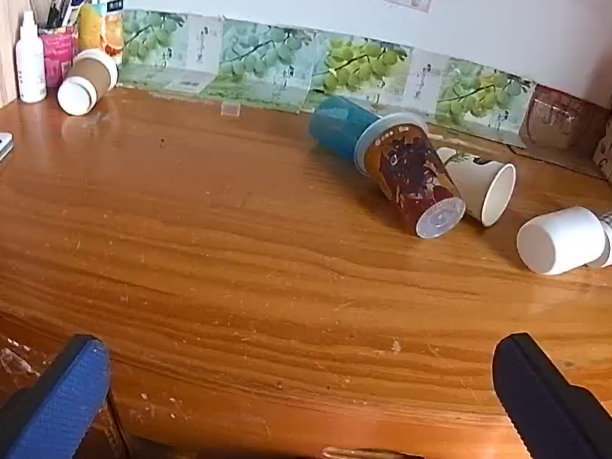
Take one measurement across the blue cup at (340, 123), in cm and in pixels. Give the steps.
True span ≈ 6.5 cm
Opposite edges: (326, 148), (354, 102)
Apparent span = sqrt((354 - 326)^2 + (148 - 102)^2) = 54 px
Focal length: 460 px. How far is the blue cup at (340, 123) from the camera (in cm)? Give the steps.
Distance = focal length * true span / apparent span = 460 * 6.5 / 54 = 55.4 cm
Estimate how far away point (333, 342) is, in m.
0.32
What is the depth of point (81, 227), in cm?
38.3
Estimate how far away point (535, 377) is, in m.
0.08
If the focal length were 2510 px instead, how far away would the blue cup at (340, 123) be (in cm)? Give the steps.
Distance = focal length * true span / apparent span = 2510 * 6.5 / 54 = 302.1 cm
